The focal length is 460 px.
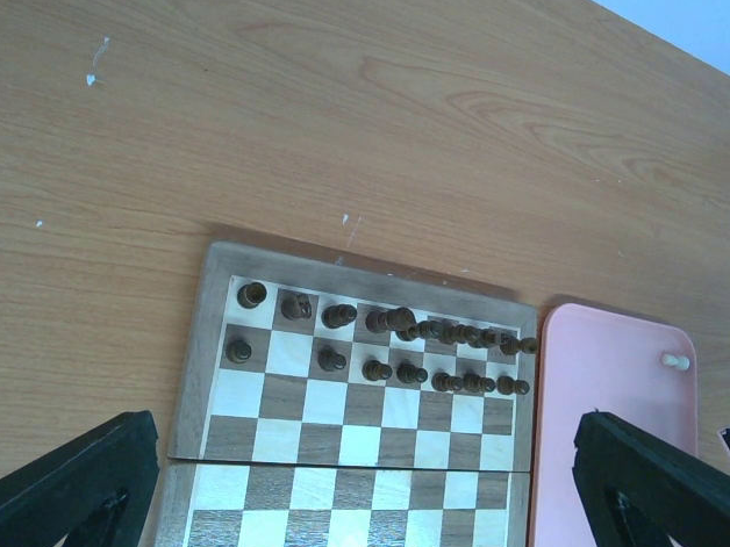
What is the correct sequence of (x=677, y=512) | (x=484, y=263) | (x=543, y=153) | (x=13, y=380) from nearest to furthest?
1. (x=677, y=512)
2. (x=13, y=380)
3. (x=484, y=263)
4. (x=543, y=153)

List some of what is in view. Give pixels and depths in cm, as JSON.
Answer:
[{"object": "board", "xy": [323, 403], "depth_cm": 32.3}]

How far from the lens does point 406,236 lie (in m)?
0.40

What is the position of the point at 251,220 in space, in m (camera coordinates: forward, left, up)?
(0.345, 0.086, 0.041)

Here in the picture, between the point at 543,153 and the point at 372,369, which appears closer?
the point at 372,369

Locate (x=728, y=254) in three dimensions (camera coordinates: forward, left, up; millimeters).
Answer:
(580, -467, 24)

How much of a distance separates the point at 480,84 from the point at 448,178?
11.3cm

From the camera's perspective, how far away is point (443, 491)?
349 millimetres

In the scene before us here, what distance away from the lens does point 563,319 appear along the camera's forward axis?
0.44m

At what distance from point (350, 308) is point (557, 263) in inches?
10.35

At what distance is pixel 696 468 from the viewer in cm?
6.7

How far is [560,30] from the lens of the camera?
1.675 ft

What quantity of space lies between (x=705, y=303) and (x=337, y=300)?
1.583 ft

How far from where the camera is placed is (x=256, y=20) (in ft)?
1.21

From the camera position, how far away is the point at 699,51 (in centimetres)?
59.8

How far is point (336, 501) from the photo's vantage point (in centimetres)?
31.5

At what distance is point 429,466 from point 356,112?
29.7 cm

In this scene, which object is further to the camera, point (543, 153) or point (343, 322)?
point (543, 153)
